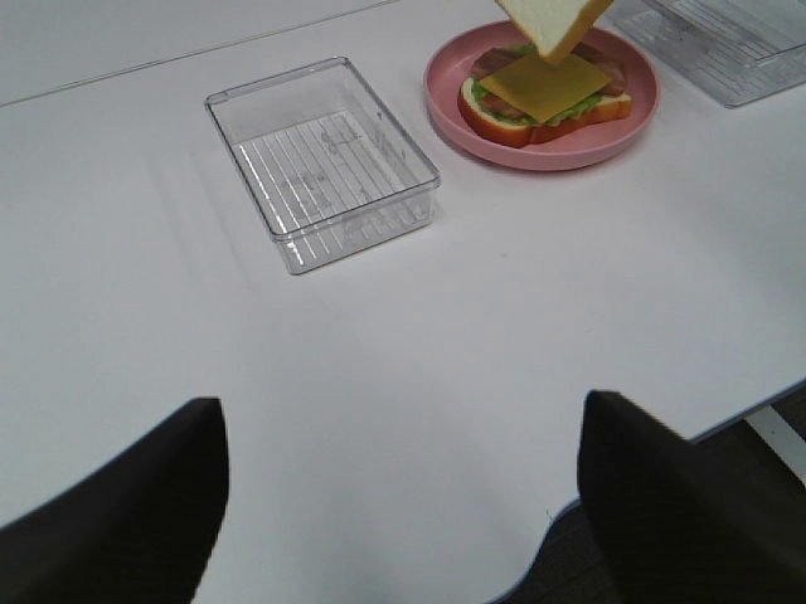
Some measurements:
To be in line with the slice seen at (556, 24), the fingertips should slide 12.2 cm right.
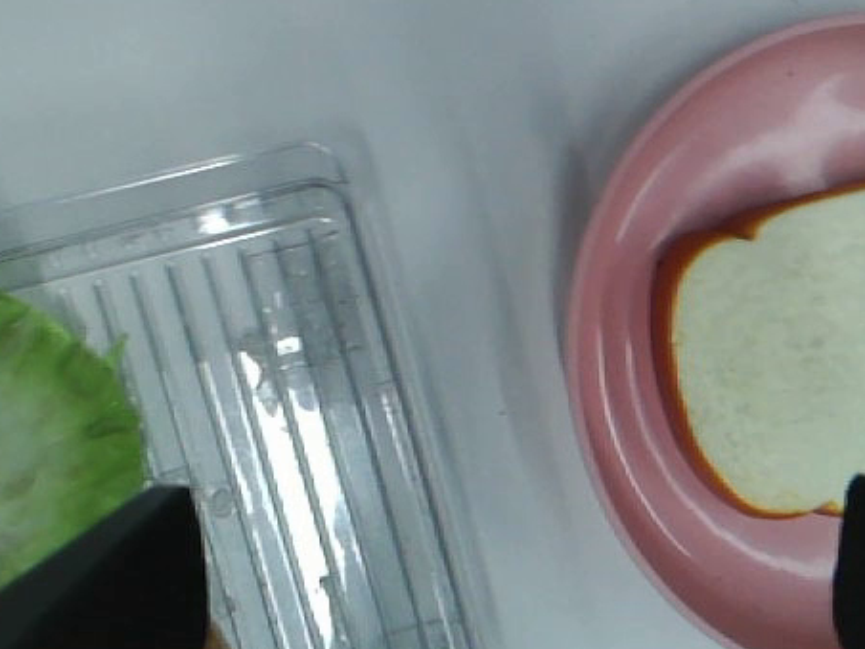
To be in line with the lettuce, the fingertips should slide 13.8 cm left.
